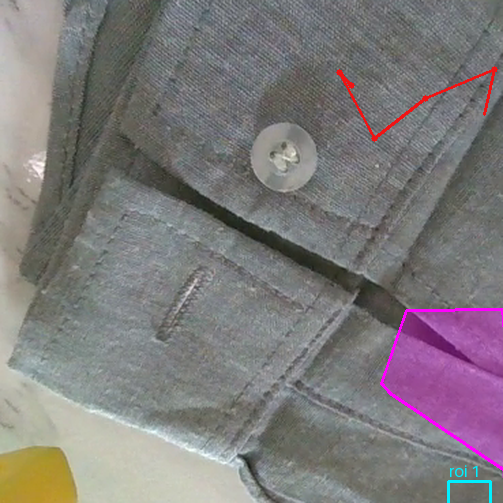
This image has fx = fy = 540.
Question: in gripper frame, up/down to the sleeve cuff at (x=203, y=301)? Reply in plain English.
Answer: Viewed through the wrist-mounted camera, the sleeve cuff at (x=203, y=301) is displaced vertically from the gripper's boresight by 20 mm up.

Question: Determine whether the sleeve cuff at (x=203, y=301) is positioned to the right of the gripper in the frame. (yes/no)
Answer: no

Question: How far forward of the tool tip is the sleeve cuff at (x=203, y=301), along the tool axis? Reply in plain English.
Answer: Counting only the direction the gripper points, the sleeve cuff at (x=203, y=301) is ahead of the jaw tips by 29 mm.

